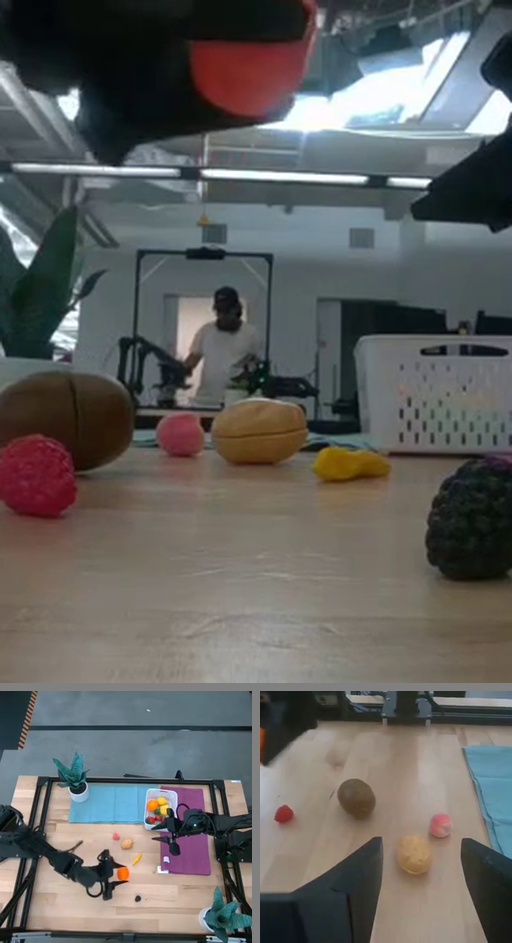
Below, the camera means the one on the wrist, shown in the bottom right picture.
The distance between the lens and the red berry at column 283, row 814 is 13.4 in.
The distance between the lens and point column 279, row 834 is 13.2 in.
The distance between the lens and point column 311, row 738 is 21.0 in.
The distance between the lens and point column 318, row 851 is 12.3 in.
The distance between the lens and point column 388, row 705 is 23.1 in.
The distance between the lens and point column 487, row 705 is 24.1 in.
